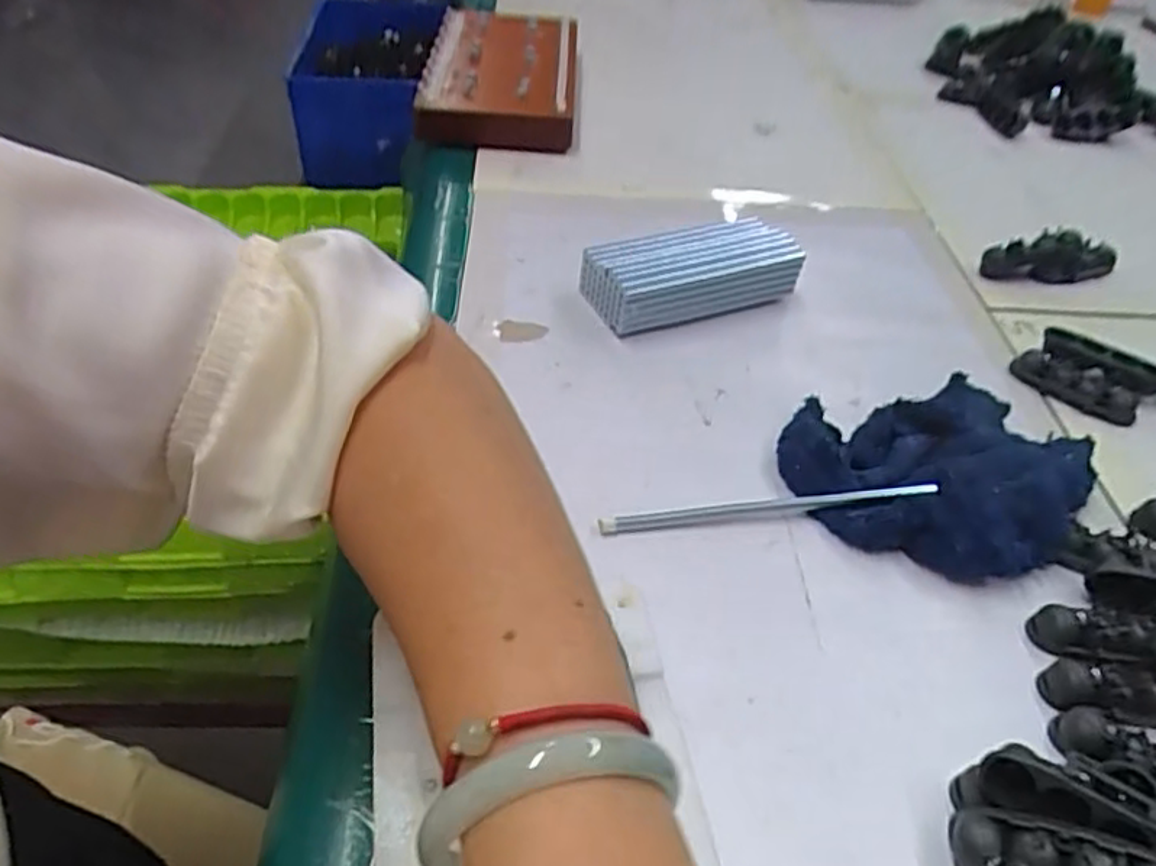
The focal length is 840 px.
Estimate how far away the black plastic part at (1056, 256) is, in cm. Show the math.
Edges: (981, 256), (1117, 256)
Real size: about 8.7 cm
Apparent size = 1117 - 981 = 136 px
Distance from the camera = focal length * real size / apparent size = 840 * 8.7 / 136 = 53.7 cm
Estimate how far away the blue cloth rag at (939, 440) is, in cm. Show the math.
Edges: (793, 413), (1069, 537)
Real size: about 14.1 cm
Apparent size = sqrt((1069 - 793)^2 + (537 - 413)^2) = 303 px
Distance from the camera = focal length * real size / apparent size = 840 * 14.1 / 303 = 39.1 cm
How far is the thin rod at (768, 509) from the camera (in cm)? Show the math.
Edges: (598, 526), (939, 490)
Real size: about 15.2 cm
Apparent size = sqrt((939 - 598)^2 + (526 - 490)^2) = 343 px
Distance from the camera = focal length * real size / apparent size = 840 * 15.2 / 343 = 37.2 cm
